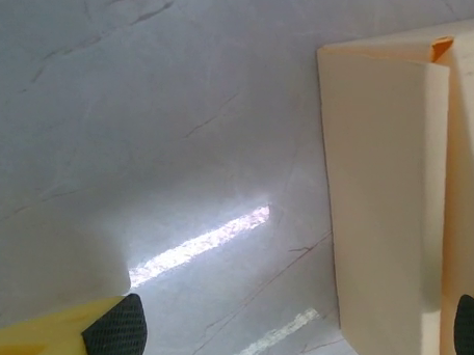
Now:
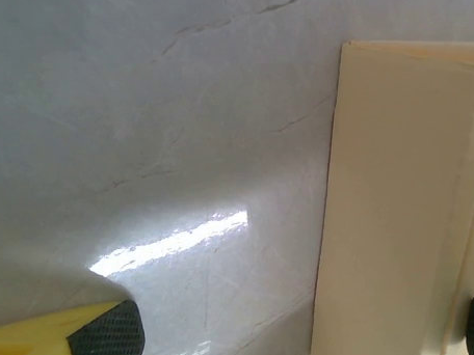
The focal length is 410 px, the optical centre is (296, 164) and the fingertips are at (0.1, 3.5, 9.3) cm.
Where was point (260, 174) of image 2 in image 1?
[175, 182]
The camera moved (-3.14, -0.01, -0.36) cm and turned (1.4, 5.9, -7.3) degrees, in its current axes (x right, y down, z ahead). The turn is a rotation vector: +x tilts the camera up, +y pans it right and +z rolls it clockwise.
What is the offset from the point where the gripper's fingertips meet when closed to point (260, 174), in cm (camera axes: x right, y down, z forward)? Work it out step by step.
In image 1: (175, 182)
Lens distortion: small
Corrected for the turn = (175, 182) rotated by (-1.4, -5.9, 7.3) degrees = (125, 174)
Disparity in x = 125 - 260 = -135 px
Pixels from centre = 125 - 296 = -171 px
Depth = (focal length × move right - pixels from centre × move ahead) / disparity = (410 × (-3.14) - (-171) × (-0.36)) / (-135) = (-1287.4 - 61.56) / (-135) = -1348.96 / (-135) = 10.0 cm
Right of the camera = (x - centre x) × depth / focal length = (260 - 296) × 10.0 / 410 = -0.9 cm
Down from the camera = (y - centre y) × depth / focal length = (174 - 164) × 10.0 / 410 = 0.2 cm
From the fingertips = (right, down, depth) - fingertips = (-0.9, 0.2, 10.0) - (0.1, 3.5, 9.3) = (-1.0, -3.3, 0.7) cm
Between the fingers? no
